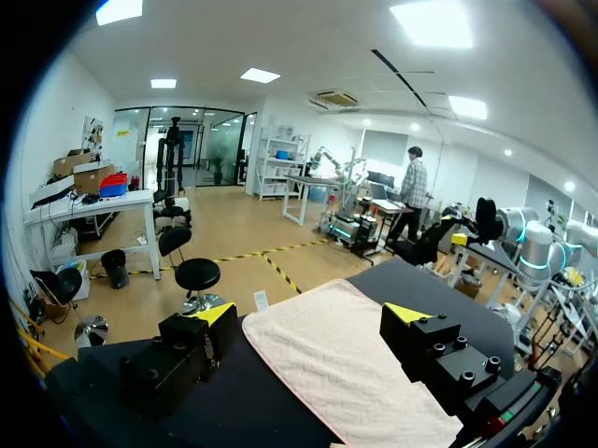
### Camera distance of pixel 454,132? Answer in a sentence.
The depth is 2.41m.

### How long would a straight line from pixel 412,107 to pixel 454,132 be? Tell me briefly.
roughly 0.93m

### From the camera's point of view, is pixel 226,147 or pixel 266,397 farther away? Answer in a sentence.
My answer is pixel 226,147.

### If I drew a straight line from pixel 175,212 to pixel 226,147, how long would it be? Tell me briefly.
Straight line: 2.77m.

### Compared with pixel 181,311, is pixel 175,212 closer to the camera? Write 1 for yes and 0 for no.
0

